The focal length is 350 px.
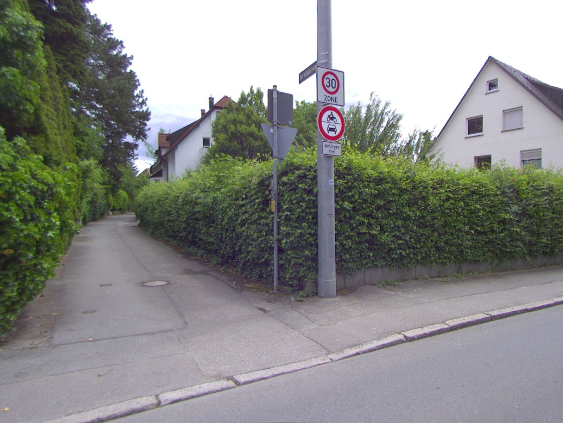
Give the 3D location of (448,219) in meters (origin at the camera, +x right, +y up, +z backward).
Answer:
(3.85, -0.16, -7.97)

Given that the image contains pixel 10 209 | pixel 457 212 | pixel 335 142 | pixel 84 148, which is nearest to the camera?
pixel 10 209

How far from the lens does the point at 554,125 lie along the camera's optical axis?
20726 millimetres

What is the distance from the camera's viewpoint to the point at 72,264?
29.2 feet

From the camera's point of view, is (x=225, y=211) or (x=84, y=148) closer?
(x=225, y=211)

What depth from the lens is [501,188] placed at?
9085 mm

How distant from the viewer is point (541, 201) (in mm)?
9920

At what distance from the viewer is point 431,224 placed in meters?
7.65

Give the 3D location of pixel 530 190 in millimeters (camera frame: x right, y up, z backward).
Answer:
(7100, 577, -9823)

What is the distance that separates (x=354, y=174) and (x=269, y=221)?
6.01 ft

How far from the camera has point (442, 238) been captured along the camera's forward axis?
8008mm

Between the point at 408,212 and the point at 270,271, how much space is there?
126 inches

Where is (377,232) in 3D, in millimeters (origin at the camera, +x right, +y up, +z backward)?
(1925, -396, -6911)

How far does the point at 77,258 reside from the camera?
9.75 m

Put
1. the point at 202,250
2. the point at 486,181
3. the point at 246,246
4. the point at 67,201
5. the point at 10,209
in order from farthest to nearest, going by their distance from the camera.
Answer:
1. the point at 202,250
2. the point at 486,181
3. the point at 246,246
4. the point at 67,201
5. the point at 10,209

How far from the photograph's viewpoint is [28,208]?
13.3 ft

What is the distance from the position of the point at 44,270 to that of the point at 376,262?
5560mm

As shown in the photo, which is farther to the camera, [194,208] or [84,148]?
[84,148]

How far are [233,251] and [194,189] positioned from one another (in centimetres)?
335

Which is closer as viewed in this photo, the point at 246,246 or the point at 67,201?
the point at 67,201

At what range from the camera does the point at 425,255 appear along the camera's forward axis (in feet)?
25.5

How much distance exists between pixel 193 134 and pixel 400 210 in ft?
99.4

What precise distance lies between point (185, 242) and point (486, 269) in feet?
31.2
